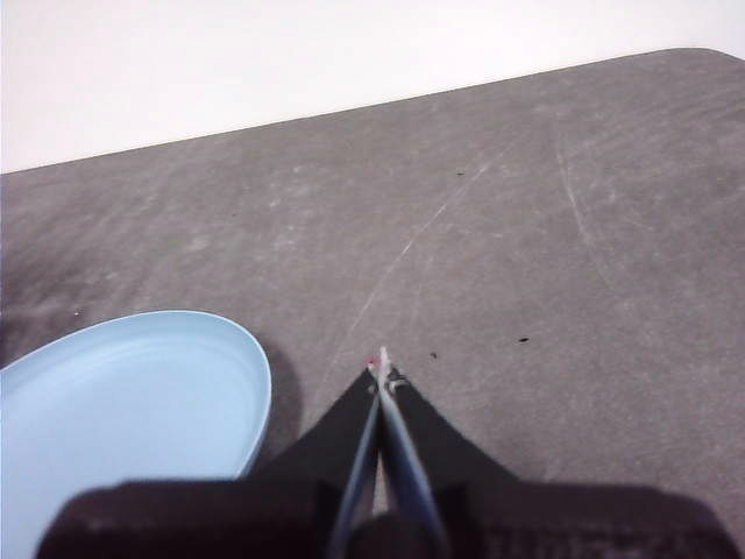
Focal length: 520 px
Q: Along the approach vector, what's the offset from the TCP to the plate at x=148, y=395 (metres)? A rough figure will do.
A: around 0.15 metres
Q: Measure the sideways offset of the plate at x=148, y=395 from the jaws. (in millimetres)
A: left 139 millimetres
